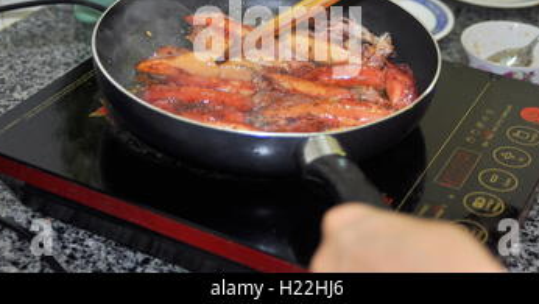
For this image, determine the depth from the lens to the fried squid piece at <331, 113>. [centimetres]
96.2 cm.
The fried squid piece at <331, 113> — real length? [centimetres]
9.5 cm.
